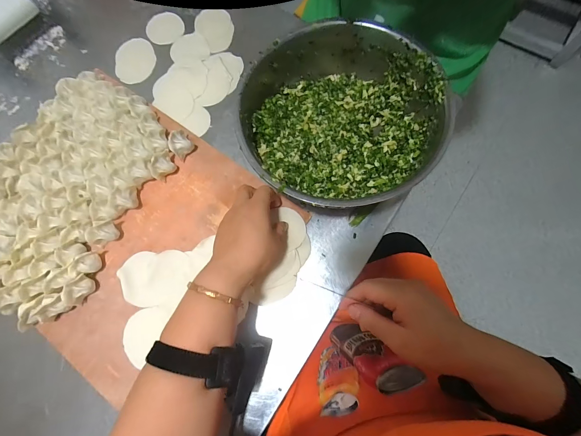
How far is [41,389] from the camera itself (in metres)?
0.382

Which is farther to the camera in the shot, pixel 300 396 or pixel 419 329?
pixel 300 396

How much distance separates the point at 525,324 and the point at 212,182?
1.104 m

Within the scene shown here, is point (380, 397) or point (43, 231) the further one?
point (43, 231)

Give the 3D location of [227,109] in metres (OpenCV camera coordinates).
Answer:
(-0.108, -0.185, 0.478)

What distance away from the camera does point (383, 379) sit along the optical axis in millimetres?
336

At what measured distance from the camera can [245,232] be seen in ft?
1.049

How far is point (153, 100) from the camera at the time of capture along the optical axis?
0.495m

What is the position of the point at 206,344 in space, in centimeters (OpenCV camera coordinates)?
(-7.9, 11.9, 26.4)

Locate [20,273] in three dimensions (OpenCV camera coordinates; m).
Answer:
(-0.373, 0.077, 0.388)

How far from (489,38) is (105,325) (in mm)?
796

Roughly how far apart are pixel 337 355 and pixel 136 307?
287mm

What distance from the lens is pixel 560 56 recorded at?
113.7 cm

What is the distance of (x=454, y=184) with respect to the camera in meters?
1.060

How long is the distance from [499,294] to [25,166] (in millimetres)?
1283

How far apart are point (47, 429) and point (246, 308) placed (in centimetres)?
29.5

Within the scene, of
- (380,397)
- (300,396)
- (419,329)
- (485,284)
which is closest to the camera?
(419,329)

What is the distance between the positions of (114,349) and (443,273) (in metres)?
1.013

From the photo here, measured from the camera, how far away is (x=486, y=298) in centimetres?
95.9

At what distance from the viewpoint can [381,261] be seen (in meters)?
0.614

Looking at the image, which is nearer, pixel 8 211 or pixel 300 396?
pixel 300 396

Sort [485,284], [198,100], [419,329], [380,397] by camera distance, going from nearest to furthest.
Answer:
1. [419,329]
2. [380,397]
3. [198,100]
4. [485,284]

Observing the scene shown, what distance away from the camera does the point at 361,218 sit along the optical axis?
419mm
